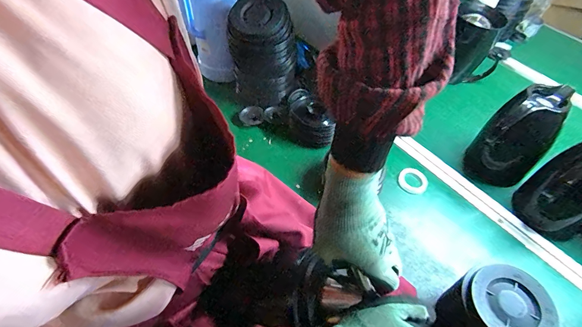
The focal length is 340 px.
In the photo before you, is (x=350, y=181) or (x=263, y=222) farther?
(x=263, y=222)

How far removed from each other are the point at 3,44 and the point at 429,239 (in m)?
0.64

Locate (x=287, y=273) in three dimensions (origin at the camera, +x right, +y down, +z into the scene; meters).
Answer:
(-0.005, 0.136, 0.418)

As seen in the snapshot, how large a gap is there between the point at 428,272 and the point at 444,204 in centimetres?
15.7

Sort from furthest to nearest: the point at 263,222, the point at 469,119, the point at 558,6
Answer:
1. the point at 558,6
2. the point at 469,119
3. the point at 263,222

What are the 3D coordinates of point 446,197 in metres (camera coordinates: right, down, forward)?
(0.316, 0.069, 0.689)

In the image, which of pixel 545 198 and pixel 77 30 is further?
pixel 545 198

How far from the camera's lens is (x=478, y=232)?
2.085 ft

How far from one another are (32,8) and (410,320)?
0.38m

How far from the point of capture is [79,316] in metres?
0.32

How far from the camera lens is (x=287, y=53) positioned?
0.71 meters

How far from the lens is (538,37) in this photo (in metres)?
1.07

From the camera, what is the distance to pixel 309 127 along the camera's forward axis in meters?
0.75

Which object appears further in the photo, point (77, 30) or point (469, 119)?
point (469, 119)

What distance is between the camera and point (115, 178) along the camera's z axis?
7.66 inches

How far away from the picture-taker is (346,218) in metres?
0.32

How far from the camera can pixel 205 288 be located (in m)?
0.43

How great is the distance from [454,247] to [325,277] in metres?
0.33

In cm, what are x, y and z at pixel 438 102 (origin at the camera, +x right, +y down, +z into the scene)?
(39.3, -16.2, 89.7)

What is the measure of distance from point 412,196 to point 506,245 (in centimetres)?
18.3

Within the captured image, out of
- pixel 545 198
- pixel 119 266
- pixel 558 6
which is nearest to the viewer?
pixel 119 266

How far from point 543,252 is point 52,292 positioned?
0.73m

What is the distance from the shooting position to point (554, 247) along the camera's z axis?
60.9 centimetres
